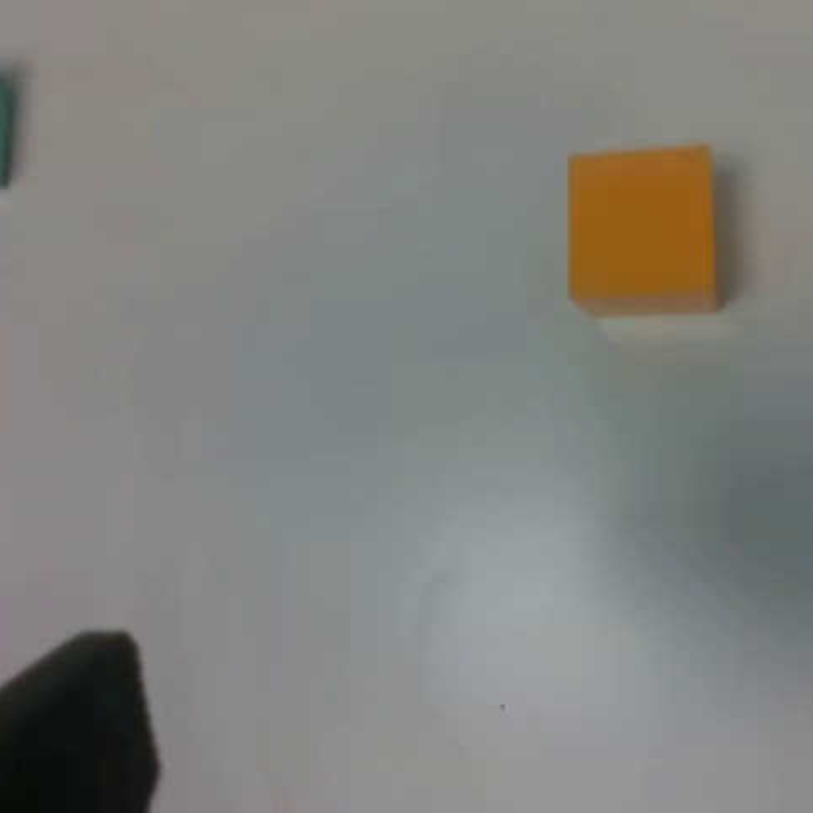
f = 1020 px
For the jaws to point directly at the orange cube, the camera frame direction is up.
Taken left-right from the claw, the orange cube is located 2.9 centimeters to the right.
